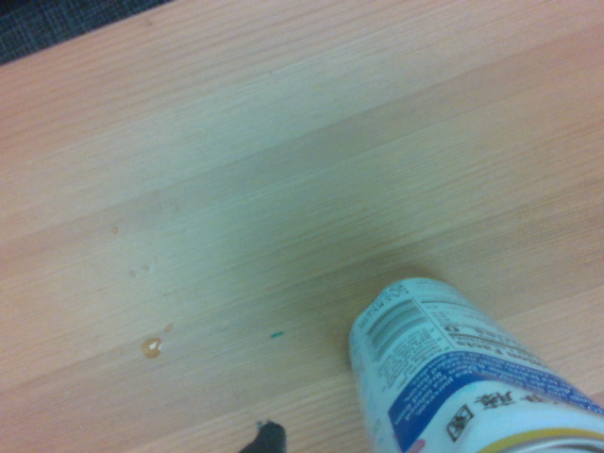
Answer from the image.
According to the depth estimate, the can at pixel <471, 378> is 12.7 centimetres from the camera.
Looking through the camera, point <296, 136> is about 21.1 centimetres away.
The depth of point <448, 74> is 21.0 centimetres.
